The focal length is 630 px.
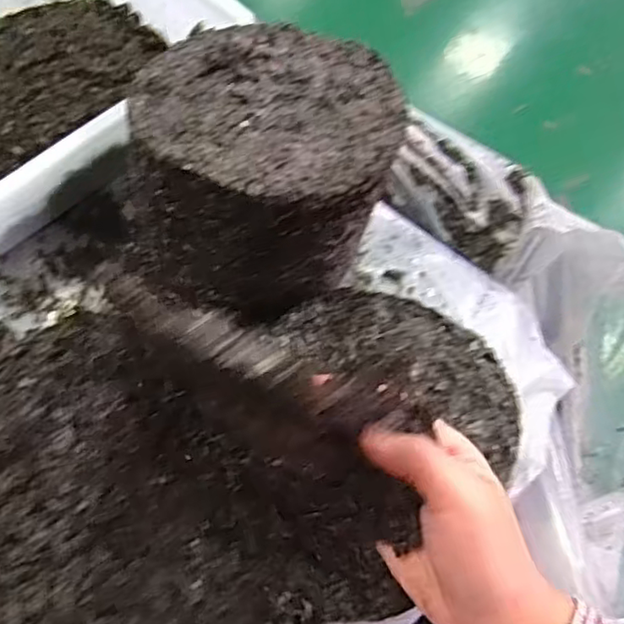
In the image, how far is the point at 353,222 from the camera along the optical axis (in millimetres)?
489

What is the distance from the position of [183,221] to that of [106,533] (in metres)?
0.24

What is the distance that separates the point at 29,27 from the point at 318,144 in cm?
38.1

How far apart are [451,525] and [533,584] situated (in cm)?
5.2

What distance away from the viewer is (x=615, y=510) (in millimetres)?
968

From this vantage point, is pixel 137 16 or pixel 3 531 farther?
pixel 137 16

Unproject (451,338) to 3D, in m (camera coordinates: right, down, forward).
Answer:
(0.107, 0.019, 0.511)

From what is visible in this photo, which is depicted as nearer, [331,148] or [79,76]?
[331,148]

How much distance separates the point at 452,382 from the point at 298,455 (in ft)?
0.69

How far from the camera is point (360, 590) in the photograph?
0.46 metres

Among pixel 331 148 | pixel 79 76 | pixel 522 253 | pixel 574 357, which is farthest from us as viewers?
pixel 574 357

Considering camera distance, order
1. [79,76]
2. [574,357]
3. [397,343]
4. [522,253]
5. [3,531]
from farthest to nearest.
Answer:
[574,357] > [522,253] > [79,76] > [397,343] > [3,531]

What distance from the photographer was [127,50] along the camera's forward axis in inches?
25.38

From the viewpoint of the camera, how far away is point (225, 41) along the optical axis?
1.696 ft

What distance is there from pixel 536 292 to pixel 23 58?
29.13 inches

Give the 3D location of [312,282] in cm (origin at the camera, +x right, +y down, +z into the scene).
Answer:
(-0.1, -2.5, 52.0)

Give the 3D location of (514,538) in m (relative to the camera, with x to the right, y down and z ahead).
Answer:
(0.094, 0.106, 0.322)

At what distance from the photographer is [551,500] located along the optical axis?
0.78 m

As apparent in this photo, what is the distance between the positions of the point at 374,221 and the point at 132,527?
414mm

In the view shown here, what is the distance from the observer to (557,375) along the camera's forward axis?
2.096ft

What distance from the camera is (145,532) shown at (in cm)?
34.3

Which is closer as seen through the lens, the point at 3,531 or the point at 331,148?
the point at 3,531

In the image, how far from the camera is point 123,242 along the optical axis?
0.61 meters
